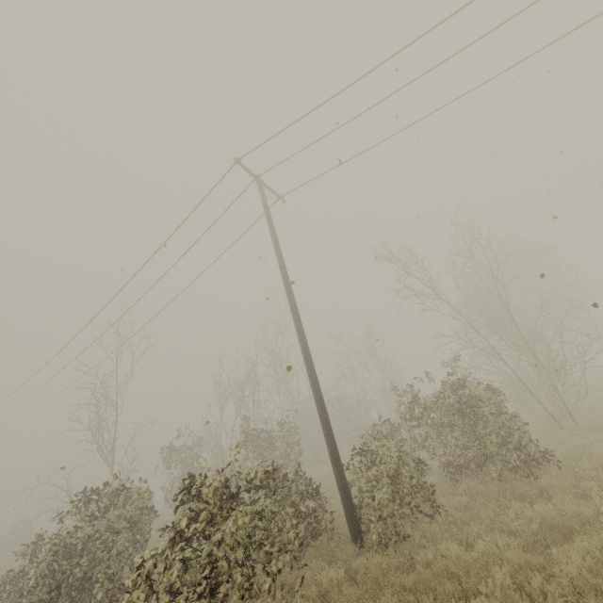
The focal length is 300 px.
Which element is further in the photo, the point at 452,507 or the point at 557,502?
the point at 452,507

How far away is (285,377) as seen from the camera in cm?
2277

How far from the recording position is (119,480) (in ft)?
30.5

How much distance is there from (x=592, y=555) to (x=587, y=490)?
300 cm

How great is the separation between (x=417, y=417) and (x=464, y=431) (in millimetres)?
1501

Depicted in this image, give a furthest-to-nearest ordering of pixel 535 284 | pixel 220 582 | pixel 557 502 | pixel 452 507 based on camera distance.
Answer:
pixel 535 284 → pixel 452 507 → pixel 557 502 → pixel 220 582

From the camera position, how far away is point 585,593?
423 centimetres

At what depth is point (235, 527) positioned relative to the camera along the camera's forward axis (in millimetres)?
5043

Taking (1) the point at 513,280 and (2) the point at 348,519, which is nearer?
(2) the point at 348,519

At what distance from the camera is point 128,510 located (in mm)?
8703

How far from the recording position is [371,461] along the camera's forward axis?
8242 millimetres

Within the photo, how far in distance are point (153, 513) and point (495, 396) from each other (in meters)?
11.7

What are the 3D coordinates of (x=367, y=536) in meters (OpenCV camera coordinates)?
(1.56, 5.53, 7.09)

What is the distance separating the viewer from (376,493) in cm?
754

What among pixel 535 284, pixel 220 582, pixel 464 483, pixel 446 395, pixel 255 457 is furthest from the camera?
pixel 535 284

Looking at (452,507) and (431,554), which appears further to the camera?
(452,507)

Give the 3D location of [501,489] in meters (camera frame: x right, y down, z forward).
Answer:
(5.18, 4.86, 7.80)

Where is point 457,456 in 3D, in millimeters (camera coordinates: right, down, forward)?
(4703, 4675, 9094)

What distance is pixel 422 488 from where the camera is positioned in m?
7.86

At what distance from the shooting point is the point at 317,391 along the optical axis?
27.5 ft

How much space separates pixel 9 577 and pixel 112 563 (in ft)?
17.7

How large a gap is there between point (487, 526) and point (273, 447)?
10296 mm

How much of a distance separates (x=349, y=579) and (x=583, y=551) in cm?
453
